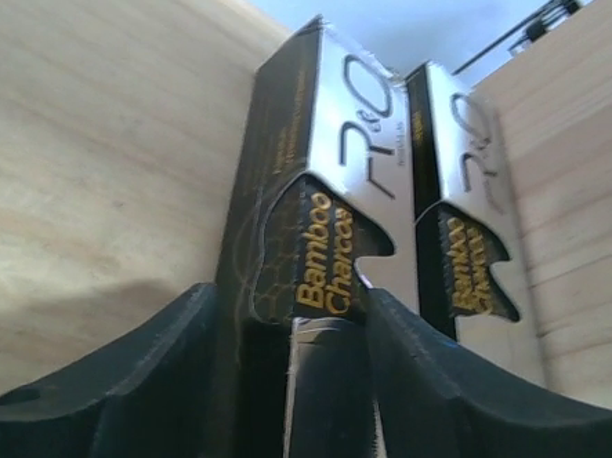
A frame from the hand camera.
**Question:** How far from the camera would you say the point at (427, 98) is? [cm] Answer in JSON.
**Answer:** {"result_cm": 23.9}

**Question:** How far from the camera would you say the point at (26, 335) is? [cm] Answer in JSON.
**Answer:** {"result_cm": 12.9}

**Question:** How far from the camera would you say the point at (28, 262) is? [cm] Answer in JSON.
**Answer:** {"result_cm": 13.7}

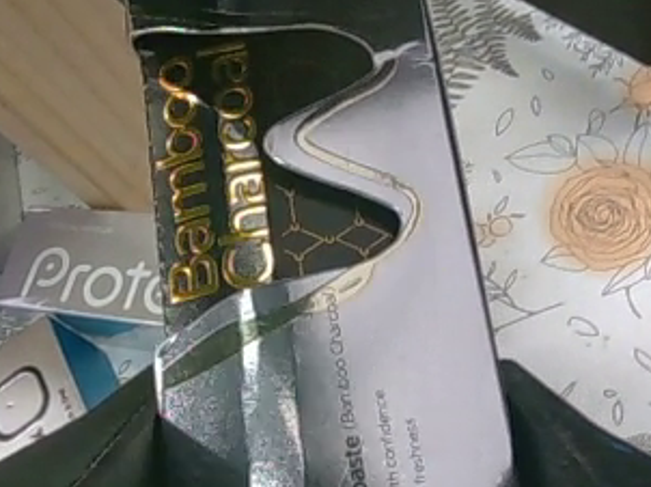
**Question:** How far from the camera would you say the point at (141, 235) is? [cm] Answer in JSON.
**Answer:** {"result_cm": 31.6}

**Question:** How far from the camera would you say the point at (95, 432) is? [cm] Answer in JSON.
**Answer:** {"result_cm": 10.6}

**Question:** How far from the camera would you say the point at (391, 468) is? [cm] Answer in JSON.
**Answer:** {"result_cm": 10.6}

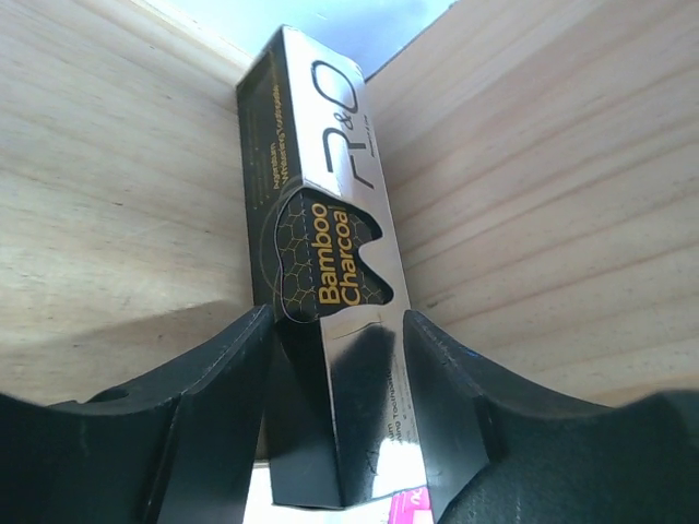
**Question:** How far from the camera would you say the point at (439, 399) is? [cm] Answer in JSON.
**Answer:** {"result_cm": 9.4}

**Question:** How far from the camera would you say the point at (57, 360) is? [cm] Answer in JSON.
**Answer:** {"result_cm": 11.6}

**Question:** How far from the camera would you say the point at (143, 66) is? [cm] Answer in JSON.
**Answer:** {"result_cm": 17.4}

